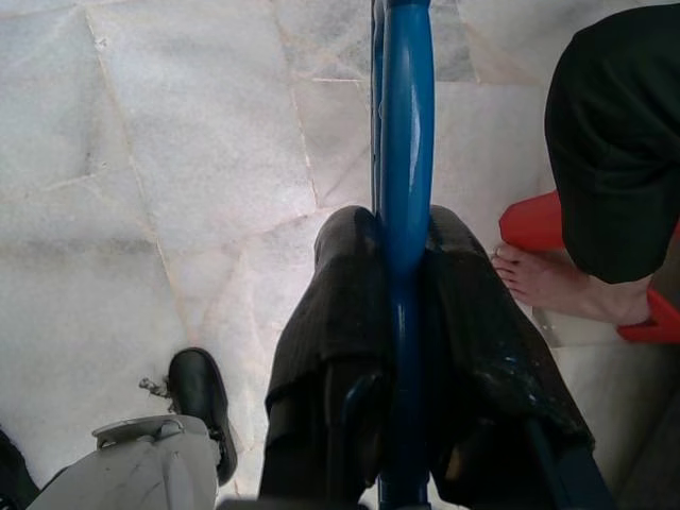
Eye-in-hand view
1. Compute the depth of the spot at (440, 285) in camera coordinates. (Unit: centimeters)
The camera sees the spot at (440, 285) at a depth of 6.6cm.
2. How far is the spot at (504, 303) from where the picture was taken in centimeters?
Looking through the camera, the spot at (504, 303) is about 6.3cm away.
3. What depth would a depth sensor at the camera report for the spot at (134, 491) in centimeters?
The depth of the spot at (134, 491) is 25.5cm.
